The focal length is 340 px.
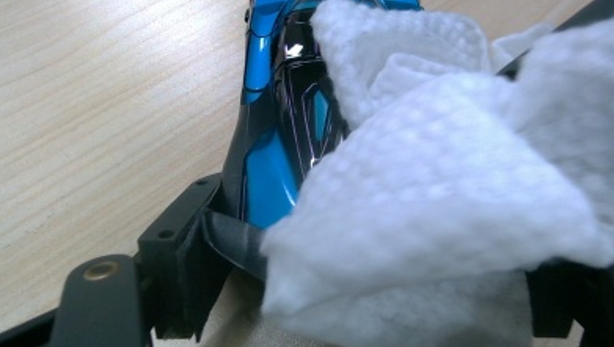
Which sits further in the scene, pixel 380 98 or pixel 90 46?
pixel 90 46

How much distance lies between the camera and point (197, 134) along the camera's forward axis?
12.7 centimetres

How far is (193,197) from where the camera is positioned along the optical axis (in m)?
0.08

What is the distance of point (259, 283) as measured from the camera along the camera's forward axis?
9.4cm

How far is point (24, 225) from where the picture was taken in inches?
4.33

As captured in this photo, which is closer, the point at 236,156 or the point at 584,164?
the point at 584,164

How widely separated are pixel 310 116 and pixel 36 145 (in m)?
0.11

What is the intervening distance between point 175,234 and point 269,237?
0.02 meters

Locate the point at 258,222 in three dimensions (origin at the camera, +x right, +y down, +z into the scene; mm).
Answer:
(-10, 10, 74)

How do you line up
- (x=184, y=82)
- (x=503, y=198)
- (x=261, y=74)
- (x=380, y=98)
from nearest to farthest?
(x=503, y=198) → (x=380, y=98) → (x=261, y=74) → (x=184, y=82)

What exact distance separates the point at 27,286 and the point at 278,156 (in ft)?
0.28

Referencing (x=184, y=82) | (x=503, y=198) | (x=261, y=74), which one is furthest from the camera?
(x=184, y=82)

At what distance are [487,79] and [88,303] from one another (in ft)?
0.23

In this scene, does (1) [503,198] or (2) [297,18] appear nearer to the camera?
(1) [503,198]

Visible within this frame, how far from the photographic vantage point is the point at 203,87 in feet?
0.46

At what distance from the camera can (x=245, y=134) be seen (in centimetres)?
8.5

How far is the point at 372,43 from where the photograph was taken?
0.07m

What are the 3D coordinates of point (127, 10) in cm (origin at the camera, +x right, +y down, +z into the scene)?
(-8.6, -7.9, 16.5)

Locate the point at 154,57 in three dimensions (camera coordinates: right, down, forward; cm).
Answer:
(-6.6, -5.0, 14.8)

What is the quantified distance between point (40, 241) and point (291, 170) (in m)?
0.09

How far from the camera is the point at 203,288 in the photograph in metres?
0.07

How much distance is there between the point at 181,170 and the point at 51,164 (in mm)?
47

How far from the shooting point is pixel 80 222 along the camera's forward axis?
110 mm
